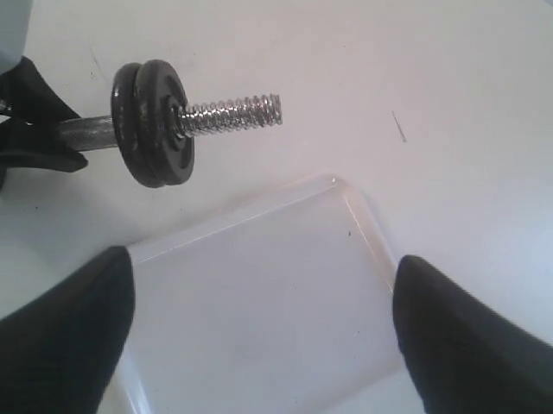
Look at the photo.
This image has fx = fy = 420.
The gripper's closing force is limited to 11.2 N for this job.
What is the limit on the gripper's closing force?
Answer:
The closing force is limited to 11.2 N.
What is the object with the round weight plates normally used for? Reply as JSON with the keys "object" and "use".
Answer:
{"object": "dumbbell", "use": "strength training"}
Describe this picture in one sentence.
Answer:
A dumbbell-like bar with dark round plates and a threaded end lies on a pale surface near an empty, clear-edged tray, with dark gripper fingers at the lower corners.
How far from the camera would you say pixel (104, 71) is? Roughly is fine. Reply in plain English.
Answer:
Looks like 466 mm.
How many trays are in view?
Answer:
Just one
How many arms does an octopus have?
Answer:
An octopus has eight arms.
